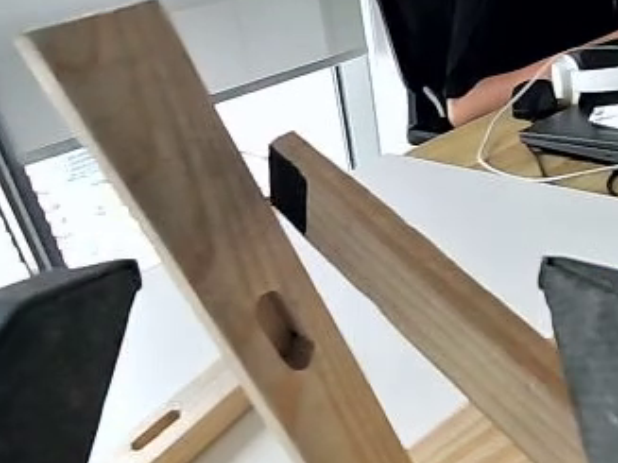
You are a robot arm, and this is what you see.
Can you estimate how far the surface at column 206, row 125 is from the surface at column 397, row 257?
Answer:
About 5.9 centimeters.
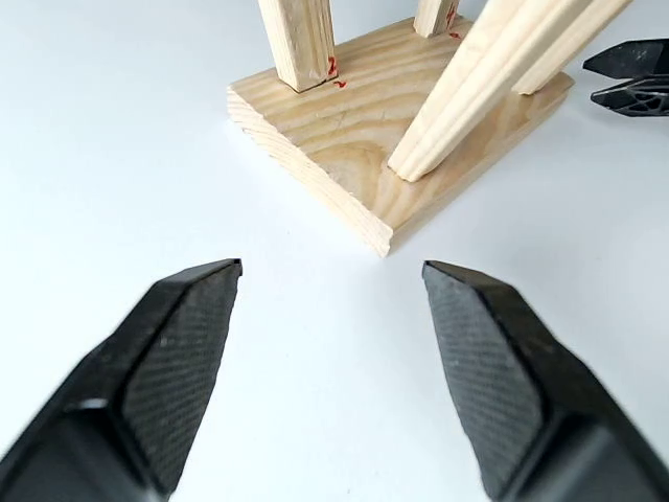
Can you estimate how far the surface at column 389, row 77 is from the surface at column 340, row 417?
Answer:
About 21.9 centimeters.
